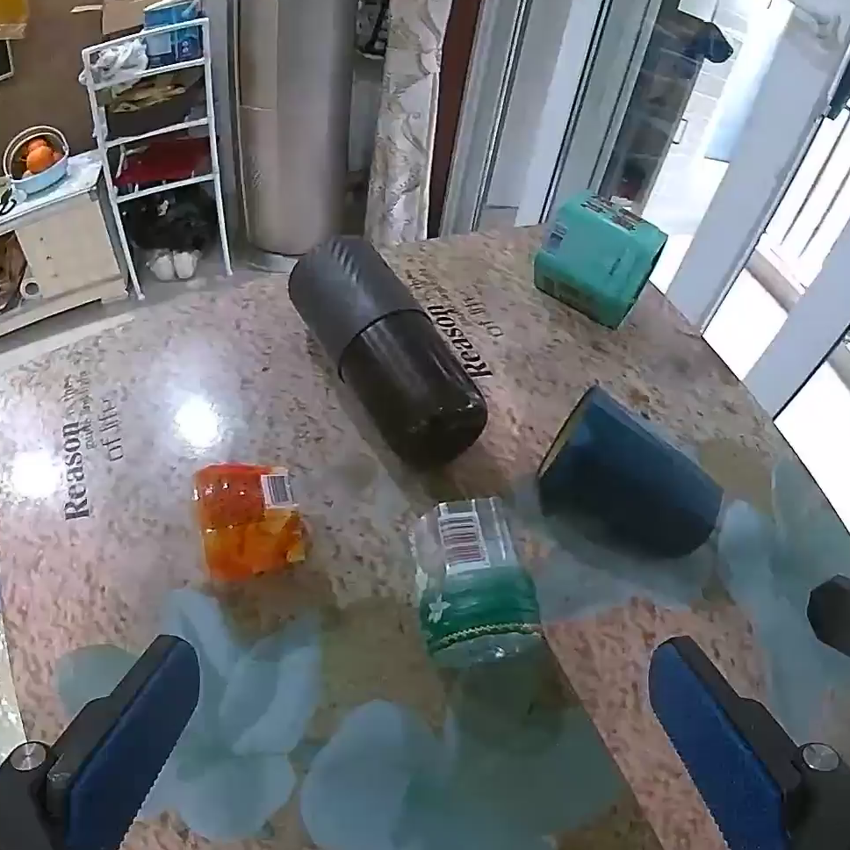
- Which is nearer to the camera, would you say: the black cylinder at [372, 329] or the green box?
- the black cylinder
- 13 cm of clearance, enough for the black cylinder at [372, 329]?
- yes
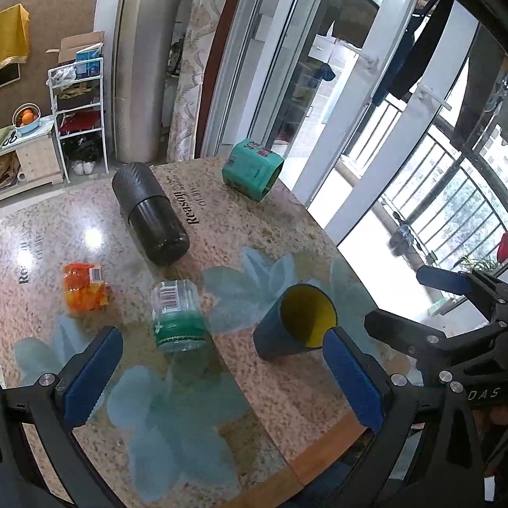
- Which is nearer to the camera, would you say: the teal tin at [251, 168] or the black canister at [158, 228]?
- the black canister
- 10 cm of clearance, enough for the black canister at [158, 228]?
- yes
